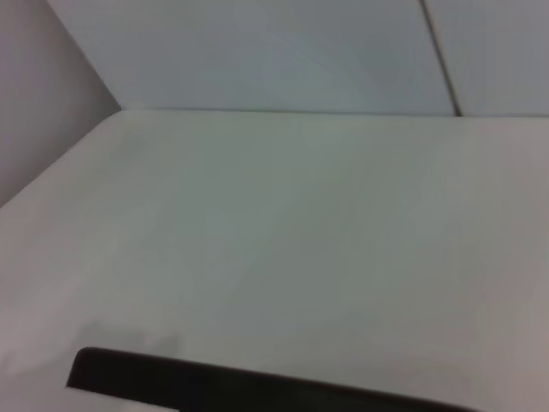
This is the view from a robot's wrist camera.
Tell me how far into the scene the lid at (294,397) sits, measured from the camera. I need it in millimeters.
191
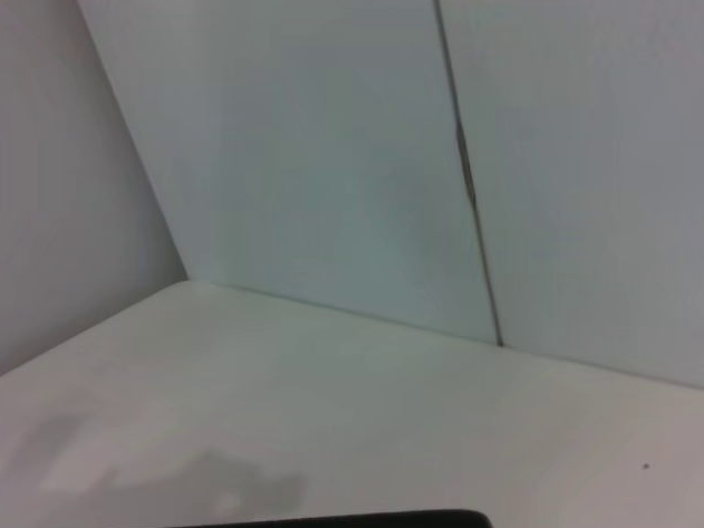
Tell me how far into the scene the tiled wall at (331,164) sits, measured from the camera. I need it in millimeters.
486
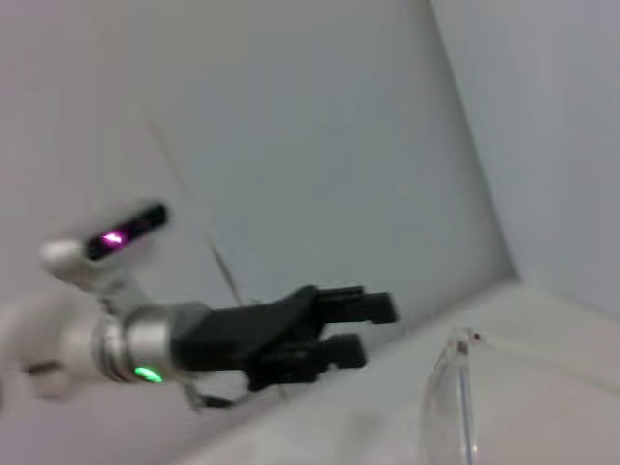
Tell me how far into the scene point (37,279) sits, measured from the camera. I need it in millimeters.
649
